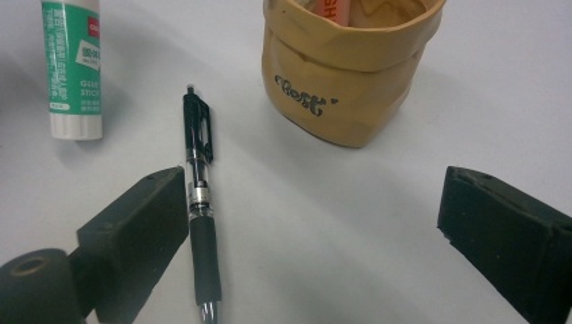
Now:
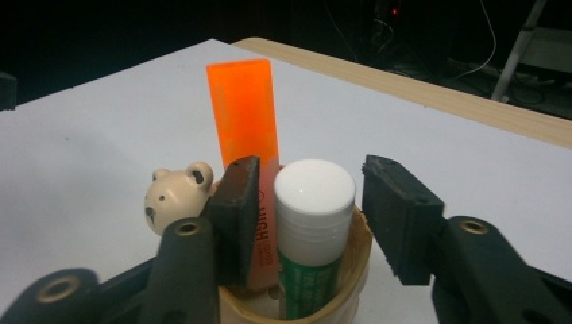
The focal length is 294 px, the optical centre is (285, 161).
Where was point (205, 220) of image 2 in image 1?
on the gripper
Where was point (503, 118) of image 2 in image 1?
out of view
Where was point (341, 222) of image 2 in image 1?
moved
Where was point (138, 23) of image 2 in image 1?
out of view
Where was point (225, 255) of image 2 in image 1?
on the gripper
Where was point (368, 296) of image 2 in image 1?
[414, 92]
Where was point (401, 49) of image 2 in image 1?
out of view
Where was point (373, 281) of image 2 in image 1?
[417, 83]
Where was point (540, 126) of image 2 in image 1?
out of view
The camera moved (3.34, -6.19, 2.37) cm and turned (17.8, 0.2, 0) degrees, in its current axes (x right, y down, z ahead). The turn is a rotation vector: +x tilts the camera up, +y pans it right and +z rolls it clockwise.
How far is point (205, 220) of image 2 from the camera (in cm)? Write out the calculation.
In image 1: it moves with the camera, so can't triangulate
Depth ≈ 6.9 cm
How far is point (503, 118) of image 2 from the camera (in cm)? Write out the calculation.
In image 1: out of view, so can't triangulate
Depth ≈ 32.7 cm
